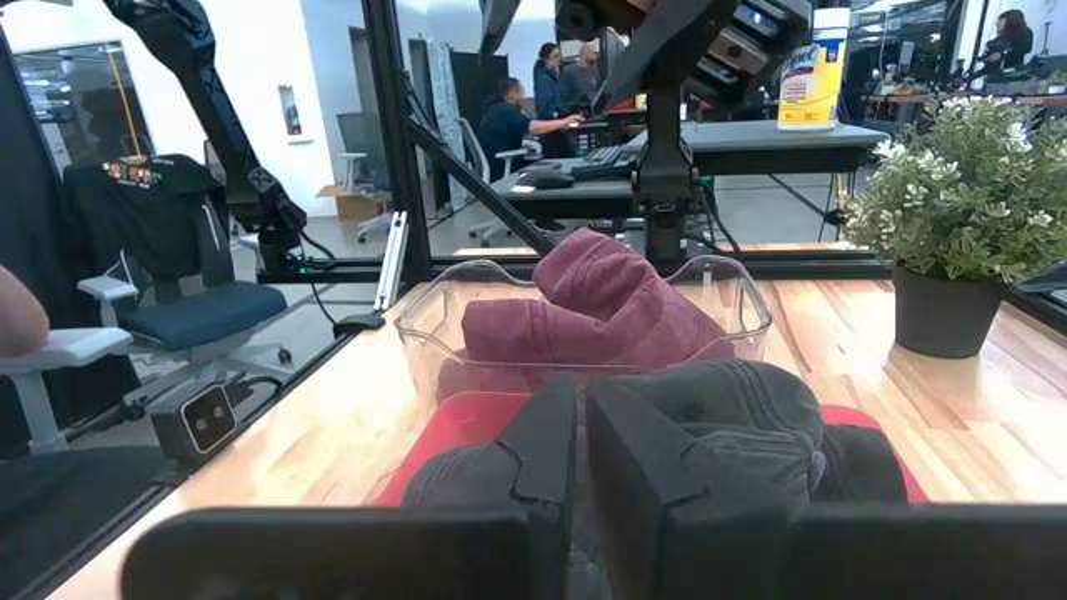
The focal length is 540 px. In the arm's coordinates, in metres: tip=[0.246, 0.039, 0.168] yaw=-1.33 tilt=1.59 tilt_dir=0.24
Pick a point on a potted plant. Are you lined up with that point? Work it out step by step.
Potted plant: pixel (967, 200)
Where the gripper would land if it went straight down: below the picture
Error right in the picture: about 0.316 m
Error up in the picture: about 0.305 m
Picture right, in the arm's axes = (cos(yaw), sin(yaw)) = (cos(-1.33), sin(-1.33)) = (0.238, -0.971)
Picture up, in the arm's axes = (-sin(yaw), cos(yaw)) = (0.971, 0.238)
Move = error right * picture right + error up * picture up = 0.316 * (0.238, -0.971) + 0.305 * (0.971, 0.238) = (0.371, -0.234) m
Target = tip + move = (0.246, 0.039) + (0.371, -0.234) = (0.617, -0.195) m
Distance to move = sqrt(0.371^2 + (-0.234)^2) = 0.439 m
Lined up (within 0.02 m)? 0.439 >= 0.02, so no
